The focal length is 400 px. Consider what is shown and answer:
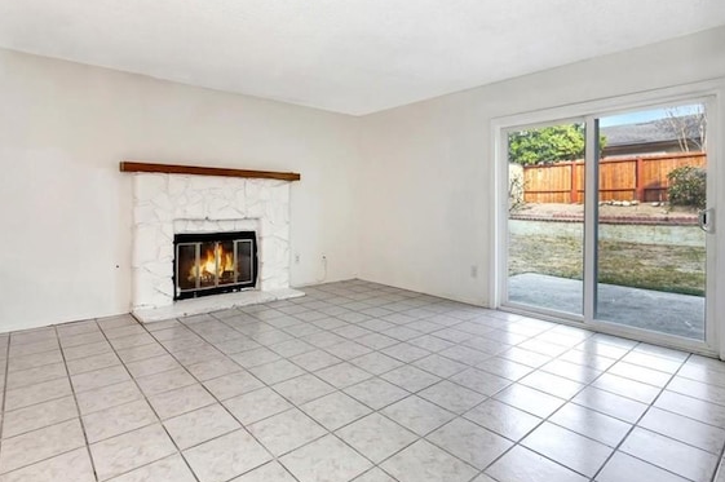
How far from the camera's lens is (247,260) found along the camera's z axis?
4.80 m

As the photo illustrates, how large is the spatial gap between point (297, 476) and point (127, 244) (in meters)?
3.20

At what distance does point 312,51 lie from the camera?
3.30 m

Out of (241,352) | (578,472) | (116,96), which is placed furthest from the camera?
(116,96)

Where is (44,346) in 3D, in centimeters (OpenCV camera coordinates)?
(-243, 81, 297)

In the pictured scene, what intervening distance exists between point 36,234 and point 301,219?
280 cm

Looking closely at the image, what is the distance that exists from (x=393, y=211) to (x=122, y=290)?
3281mm

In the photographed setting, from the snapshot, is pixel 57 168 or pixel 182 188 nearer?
pixel 57 168

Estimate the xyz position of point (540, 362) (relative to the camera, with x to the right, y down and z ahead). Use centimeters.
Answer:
(125, 85, 288)

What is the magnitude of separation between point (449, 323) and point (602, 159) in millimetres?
1985

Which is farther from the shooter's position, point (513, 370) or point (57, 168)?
point (57, 168)

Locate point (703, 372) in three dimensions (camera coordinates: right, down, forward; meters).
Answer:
(2.24, 0.87, 2.75)

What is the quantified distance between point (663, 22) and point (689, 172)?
111cm

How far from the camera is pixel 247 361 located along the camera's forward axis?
2786 mm

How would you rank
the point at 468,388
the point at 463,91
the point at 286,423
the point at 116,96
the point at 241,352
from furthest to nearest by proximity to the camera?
the point at 463,91
the point at 116,96
the point at 241,352
the point at 468,388
the point at 286,423

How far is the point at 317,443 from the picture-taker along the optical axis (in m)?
1.85

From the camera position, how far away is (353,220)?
5.84 m

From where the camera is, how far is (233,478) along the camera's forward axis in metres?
1.59

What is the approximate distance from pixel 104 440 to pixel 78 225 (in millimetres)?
2495

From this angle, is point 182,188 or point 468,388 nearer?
point 468,388

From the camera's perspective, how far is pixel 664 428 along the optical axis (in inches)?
81.1

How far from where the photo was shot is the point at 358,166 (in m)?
5.82

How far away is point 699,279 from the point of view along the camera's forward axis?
3.13 m
